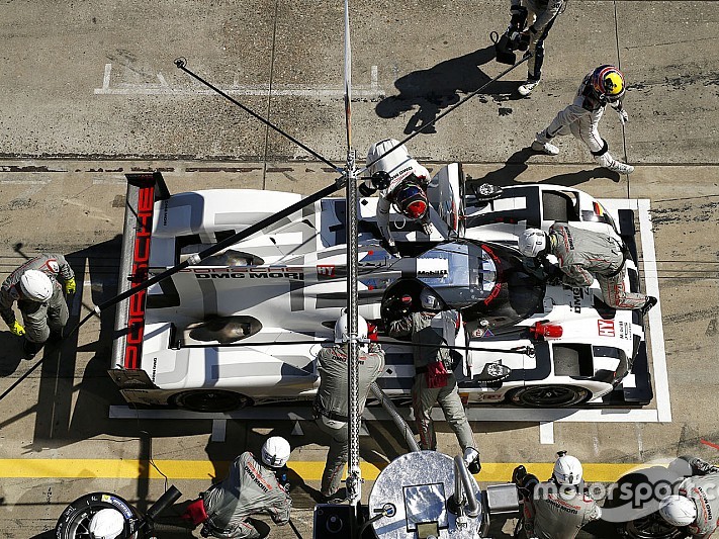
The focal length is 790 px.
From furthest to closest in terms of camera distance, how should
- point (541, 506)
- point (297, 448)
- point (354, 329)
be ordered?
point (297, 448) > point (541, 506) > point (354, 329)

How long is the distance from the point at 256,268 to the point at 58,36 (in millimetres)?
5079

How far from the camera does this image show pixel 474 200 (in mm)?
7820

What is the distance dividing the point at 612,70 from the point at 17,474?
704 centimetres

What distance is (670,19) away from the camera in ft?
33.0

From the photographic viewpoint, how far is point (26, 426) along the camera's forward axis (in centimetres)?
772

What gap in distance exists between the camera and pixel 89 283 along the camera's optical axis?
8.38 metres

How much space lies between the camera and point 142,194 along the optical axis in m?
7.37

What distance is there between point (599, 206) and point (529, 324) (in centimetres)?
155

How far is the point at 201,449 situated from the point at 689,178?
6201mm

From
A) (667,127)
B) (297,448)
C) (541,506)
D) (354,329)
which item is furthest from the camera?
(667,127)

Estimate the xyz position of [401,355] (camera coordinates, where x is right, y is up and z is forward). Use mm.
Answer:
(381, -770, 7062)

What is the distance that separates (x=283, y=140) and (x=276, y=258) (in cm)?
253

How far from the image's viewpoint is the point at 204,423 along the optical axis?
303 inches

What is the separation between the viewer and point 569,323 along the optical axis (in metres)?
7.15

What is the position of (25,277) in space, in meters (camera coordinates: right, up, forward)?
(-2.91, -0.07, 6.93)

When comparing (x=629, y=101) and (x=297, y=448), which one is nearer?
(x=297, y=448)

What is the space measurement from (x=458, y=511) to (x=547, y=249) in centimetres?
304

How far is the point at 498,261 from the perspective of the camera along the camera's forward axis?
7142 millimetres

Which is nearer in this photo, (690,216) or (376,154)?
(376,154)

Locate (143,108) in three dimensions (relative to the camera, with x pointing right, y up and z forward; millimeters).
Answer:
(-2572, 1912, 9414)

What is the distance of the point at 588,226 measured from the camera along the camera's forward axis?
7.64 meters
